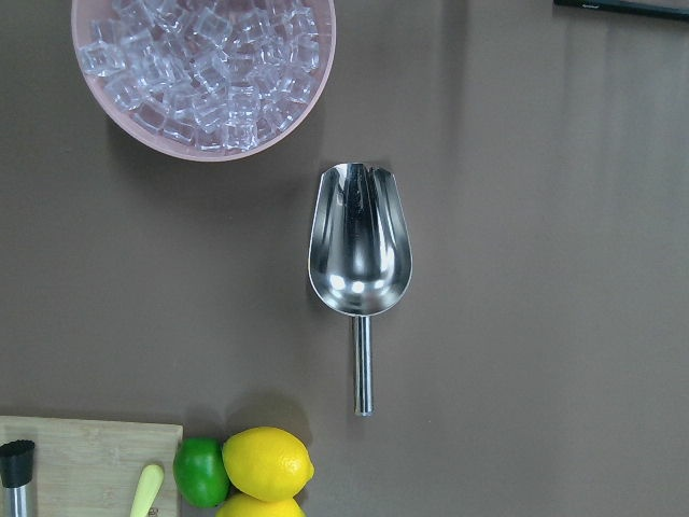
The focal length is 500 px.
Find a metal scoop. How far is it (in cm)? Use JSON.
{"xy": [360, 252], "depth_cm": 47.0}
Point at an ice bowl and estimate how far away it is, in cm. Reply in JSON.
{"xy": [266, 78], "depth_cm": 41.9}
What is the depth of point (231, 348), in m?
0.507
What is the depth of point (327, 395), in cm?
51.9
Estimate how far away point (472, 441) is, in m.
0.533
